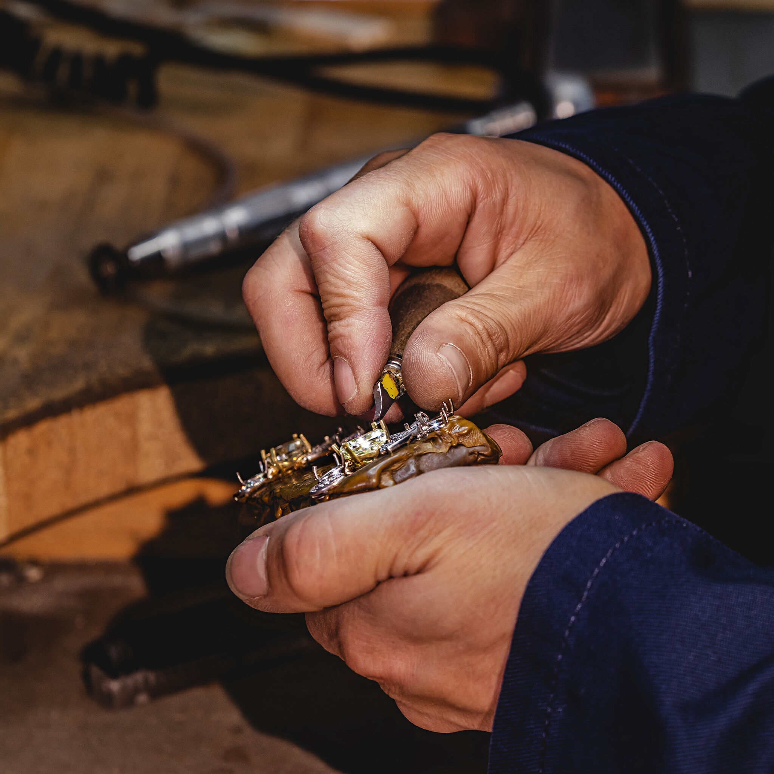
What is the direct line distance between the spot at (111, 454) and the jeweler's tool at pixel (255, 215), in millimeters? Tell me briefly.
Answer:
The distance is about 95 mm.
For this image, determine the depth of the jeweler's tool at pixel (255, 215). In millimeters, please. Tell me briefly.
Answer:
376 mm from the camera.
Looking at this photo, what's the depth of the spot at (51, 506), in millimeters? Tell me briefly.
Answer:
Estimated at 318 mm.
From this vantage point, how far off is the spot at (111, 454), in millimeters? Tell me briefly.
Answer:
324 mm.
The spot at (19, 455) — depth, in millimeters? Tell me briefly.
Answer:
The camera is 308 mm from the spot at (19, 455).
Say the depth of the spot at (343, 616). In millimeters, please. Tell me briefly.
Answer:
Somewhere near 225 mm.
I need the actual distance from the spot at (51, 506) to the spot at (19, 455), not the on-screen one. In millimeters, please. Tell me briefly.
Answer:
Close to 18 mm.
